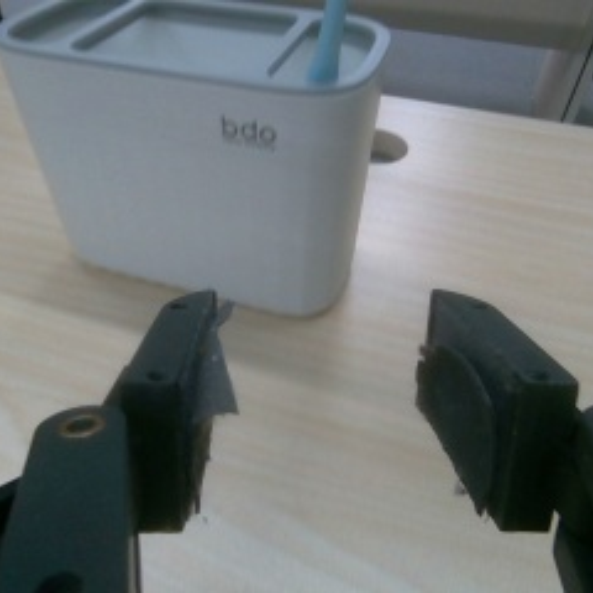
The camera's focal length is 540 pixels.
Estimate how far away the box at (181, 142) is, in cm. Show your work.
Real size ≈ 13.9 cm
Edges: (24, 116), (363, 172)
Size in pixels = √((363 - 24)² + (172 - 116)²) = 344 px
Distance = focal length · real size / size in pixels = 540 · 13.9 / 344 = 21.8 cm
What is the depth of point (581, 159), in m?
0.365
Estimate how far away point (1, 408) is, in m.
0.220
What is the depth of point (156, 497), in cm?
7.5
